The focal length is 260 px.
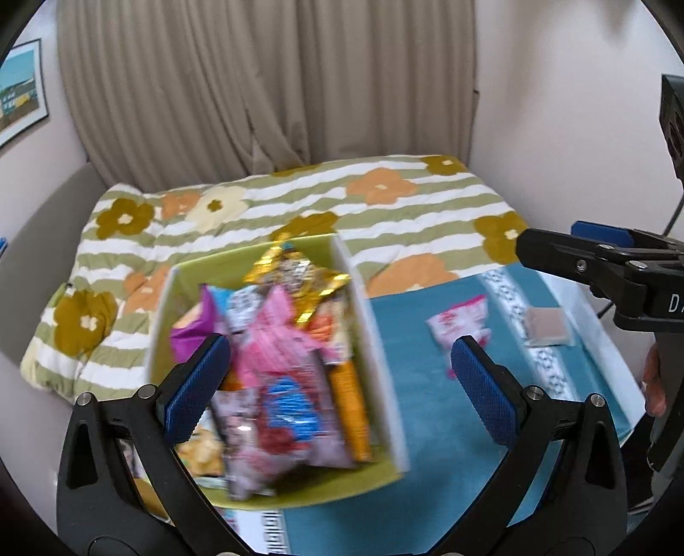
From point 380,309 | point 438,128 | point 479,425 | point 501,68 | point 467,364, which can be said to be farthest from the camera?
point 438,128

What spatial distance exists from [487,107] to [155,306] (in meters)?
1.613

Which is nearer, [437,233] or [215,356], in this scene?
[215,356]

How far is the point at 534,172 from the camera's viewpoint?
2.746ft

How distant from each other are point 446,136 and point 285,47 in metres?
0.949

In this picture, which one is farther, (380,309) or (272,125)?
(272,125)

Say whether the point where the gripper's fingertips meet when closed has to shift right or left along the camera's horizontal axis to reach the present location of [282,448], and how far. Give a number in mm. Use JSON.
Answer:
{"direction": "left", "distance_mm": 43}

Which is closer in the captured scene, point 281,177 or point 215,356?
point 215,356

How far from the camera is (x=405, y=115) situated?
46.74 inches

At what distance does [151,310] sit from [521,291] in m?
0.937

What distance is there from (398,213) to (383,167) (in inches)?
13.04

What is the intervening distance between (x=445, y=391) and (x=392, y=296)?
7.20 inches

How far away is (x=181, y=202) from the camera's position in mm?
1040

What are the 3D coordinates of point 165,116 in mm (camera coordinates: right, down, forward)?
(-874, -725, 938)

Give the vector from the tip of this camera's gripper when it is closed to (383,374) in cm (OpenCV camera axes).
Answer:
(3.6, 6.2, 8.1)

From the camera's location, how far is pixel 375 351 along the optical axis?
229mm

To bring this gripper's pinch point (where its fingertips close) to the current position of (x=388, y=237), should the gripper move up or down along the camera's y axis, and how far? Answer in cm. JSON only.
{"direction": "up", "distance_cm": 11.3}

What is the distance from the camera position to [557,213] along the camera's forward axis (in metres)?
0.758

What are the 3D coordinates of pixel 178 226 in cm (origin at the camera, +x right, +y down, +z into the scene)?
(-65.8, -14.6, 90.6)

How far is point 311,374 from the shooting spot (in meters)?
0.208

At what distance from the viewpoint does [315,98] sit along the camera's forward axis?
1075 millimetres

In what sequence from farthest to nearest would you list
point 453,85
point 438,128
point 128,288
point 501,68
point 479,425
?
point 438,128 > point 453,85 > point 501,68 > point 128,288 > point 479,425

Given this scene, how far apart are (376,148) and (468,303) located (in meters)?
1.147

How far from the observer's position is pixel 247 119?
1060mm

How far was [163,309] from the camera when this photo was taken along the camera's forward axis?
0.905 ft

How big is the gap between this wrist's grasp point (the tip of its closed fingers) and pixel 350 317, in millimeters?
174

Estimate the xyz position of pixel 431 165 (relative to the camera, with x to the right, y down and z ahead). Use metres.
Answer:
(0.426, -0.462, 1.152)
